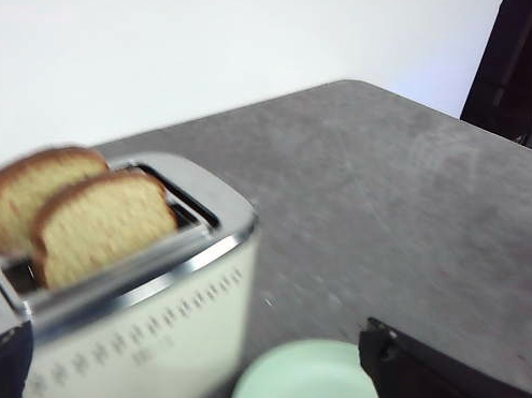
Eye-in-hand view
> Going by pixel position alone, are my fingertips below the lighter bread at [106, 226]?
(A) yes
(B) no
(A) yes
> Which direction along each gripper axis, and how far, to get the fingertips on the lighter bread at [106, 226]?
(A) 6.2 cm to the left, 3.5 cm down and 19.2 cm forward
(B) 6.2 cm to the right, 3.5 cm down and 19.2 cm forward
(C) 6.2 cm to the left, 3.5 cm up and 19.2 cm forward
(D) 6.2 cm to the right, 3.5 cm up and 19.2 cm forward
(A) 6.2 cm to the left, 3.5 cm down and 19.2 cm forward
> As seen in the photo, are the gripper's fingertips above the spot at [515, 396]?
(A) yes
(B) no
(A) yes
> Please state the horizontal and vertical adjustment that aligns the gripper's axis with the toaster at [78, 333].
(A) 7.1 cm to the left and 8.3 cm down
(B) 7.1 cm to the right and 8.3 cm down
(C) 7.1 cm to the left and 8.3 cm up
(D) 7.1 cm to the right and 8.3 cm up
(A) 7.1 cm to the left and 8.3 cm down
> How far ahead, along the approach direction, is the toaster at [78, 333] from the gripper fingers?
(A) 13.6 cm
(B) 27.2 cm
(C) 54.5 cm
(A) 13.6 cm
